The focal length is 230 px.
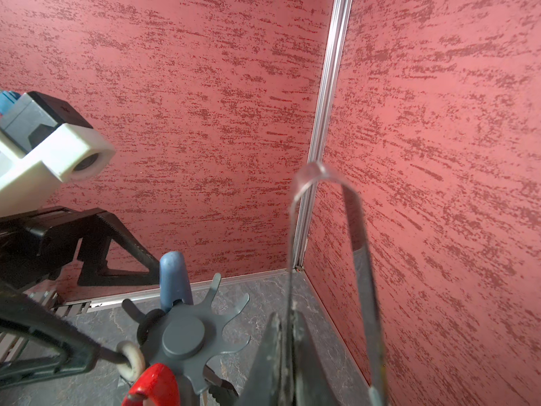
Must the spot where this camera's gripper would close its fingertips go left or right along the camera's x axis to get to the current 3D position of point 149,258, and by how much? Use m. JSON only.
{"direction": "left", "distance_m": 0.120}

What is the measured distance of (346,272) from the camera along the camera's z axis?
0.601 m

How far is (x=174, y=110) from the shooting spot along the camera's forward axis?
562 mm

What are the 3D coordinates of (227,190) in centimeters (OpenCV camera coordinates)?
(-12.7, -3.6, 68.8)

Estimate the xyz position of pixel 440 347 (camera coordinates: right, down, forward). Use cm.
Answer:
(28.0, 22.1, 36.2)

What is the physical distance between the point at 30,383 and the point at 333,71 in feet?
2.277

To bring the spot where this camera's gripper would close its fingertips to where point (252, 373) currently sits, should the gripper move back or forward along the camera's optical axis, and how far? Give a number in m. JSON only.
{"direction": "back", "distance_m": 0.027}

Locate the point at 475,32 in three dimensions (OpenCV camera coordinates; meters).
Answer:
(0.278, -0.215, 0.288)

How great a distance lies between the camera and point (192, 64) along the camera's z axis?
1.750ft

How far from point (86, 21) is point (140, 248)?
49.5 centimetres

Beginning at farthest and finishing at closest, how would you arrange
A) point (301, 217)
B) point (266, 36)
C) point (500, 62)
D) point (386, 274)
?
point (301, 217), point (266, 36), point (386, 274), point (500, 62)

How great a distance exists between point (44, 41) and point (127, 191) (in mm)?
310

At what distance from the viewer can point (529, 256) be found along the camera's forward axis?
25.0cm

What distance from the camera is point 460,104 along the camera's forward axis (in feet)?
1.016

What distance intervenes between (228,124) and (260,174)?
162mm

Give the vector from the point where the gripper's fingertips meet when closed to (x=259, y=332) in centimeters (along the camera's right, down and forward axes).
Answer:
(-3.5, 26.9, 51.6)

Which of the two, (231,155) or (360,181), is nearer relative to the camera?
(360,181)

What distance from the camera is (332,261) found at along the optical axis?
2.191 feet

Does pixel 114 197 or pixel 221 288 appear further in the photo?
pixel 221 288

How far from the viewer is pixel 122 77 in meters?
0.509

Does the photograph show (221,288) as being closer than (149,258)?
No

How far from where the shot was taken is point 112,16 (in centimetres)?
46.4

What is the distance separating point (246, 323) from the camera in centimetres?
62.9

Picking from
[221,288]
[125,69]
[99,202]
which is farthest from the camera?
[221,288]

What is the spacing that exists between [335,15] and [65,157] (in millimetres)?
648

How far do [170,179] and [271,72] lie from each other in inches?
14.78

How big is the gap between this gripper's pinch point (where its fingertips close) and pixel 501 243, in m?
0.339
